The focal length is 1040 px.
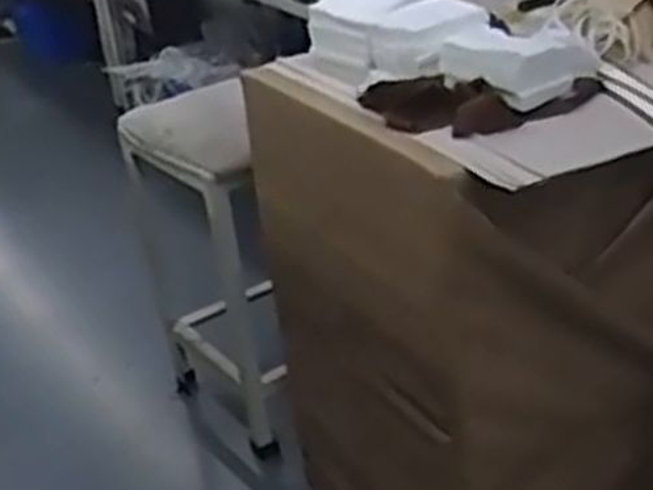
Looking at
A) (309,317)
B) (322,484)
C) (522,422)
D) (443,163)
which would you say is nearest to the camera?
(443,163)

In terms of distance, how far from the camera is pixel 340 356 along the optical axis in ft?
4.731

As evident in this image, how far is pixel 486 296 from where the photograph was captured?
1151mm

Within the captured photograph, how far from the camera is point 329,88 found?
1362 mm

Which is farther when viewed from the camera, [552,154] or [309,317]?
[309,317]

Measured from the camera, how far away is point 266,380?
1.786 m

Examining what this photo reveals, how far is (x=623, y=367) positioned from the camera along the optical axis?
53.09 inches

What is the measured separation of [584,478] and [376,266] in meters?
0.445

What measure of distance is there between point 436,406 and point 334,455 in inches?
14.49

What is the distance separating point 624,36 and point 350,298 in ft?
1.548

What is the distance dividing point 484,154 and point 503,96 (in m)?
0.130

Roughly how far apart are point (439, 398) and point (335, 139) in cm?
33.8

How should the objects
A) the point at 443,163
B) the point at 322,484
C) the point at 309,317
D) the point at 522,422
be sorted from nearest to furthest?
the point at 443,163, the point at 522,422, the point at 309,317, the point at 322,484

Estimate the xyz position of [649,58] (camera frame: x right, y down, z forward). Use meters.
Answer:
(0.405, -0.232, 1.315)

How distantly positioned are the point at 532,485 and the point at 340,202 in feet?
1.512

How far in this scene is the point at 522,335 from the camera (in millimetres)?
1240

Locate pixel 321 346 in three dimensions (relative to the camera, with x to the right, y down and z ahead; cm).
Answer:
(-0.7, 14.6, 149.9)

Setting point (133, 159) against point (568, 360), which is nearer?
point (568, 360)

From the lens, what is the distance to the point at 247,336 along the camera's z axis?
1.772 meters

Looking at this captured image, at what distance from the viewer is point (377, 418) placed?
1.413 m

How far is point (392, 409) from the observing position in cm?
137.5

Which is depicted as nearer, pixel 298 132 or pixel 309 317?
pixel 298 132

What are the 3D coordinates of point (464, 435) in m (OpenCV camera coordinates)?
(0.173, 0.238, 1.278)
